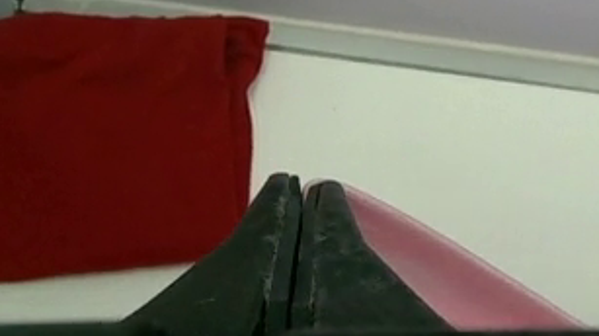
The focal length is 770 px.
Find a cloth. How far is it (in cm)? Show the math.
Pixel: (86, 141)
Edges: (87, 272), (90, 16)
Size in pixels = √((90 − 87)² + (272 − 16)²) = 256 px
Physical size ≈ 20.4 cm
Depth = focal length × physical size ÷ size in pixels = 770 × 20.4 ÷ 256 = 61.4 cm
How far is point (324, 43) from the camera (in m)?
0.671
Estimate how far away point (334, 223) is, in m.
0.114
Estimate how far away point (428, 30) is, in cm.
67.3
